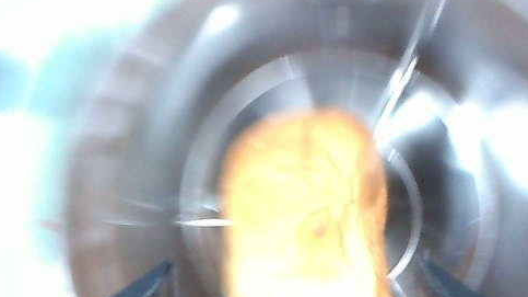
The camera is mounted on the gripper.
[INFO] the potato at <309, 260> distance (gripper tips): 10 millimeters
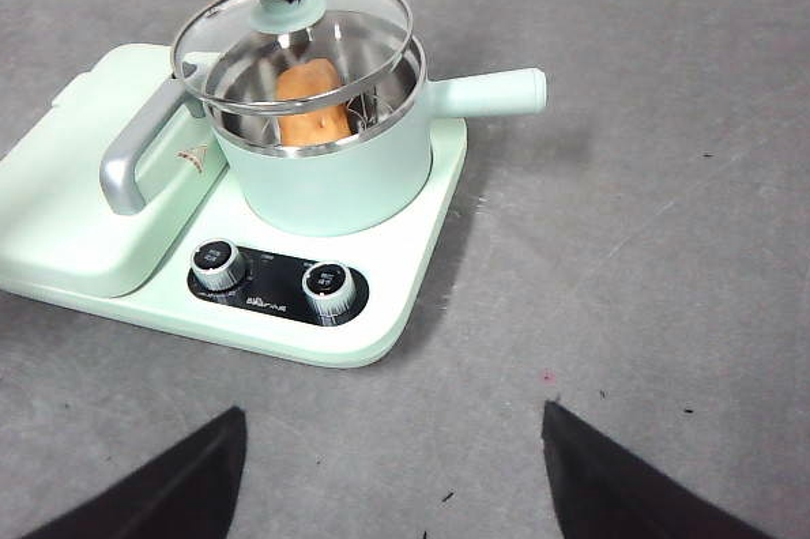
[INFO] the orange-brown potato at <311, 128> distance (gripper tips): 320 millimeters
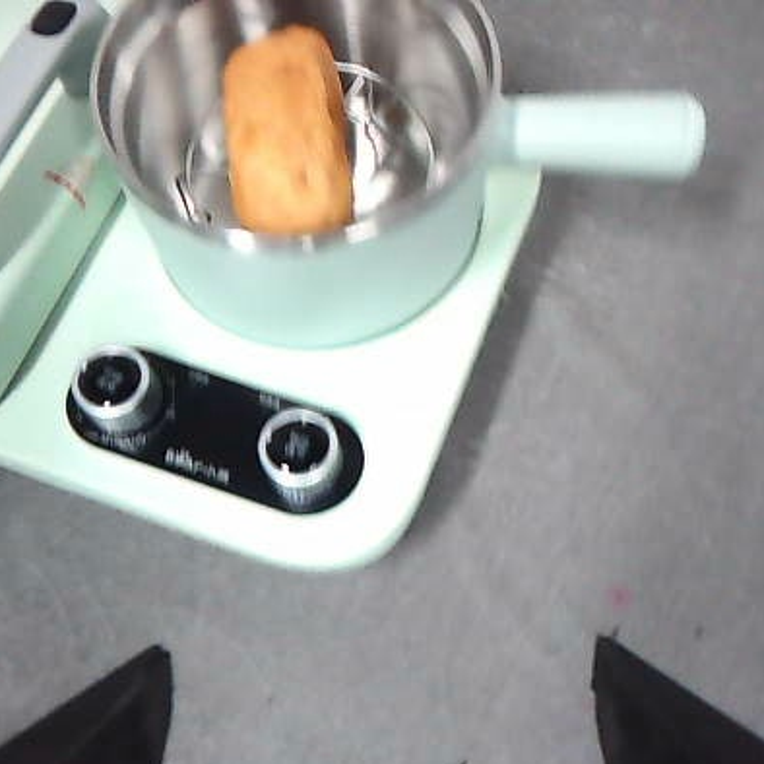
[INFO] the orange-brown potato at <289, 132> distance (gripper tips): 258 millimeters
